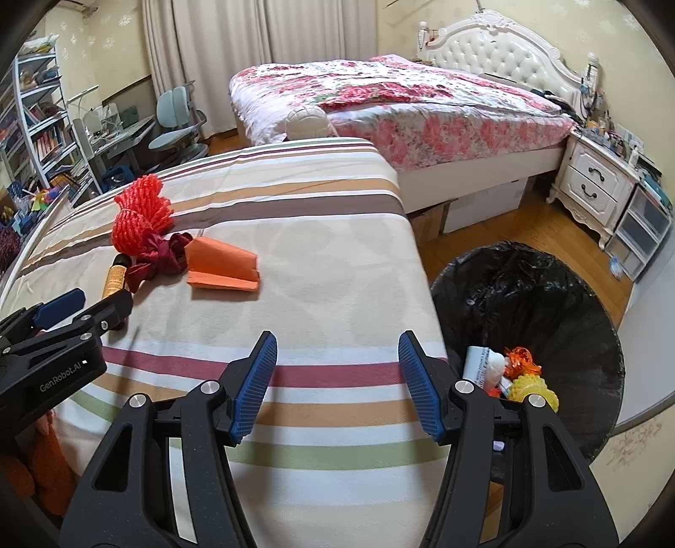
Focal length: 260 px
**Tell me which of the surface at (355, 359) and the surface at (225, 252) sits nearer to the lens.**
The surface at (355, 359).

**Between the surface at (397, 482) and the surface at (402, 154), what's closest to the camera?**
The surface at (397, 482).

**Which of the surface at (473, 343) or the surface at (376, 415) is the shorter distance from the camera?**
The surface at (376, 415).

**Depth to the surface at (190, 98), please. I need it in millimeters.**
1714 mm.

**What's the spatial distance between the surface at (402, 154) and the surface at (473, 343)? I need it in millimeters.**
544 mm.

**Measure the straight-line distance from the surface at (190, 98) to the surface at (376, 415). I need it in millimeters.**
2717 mm.

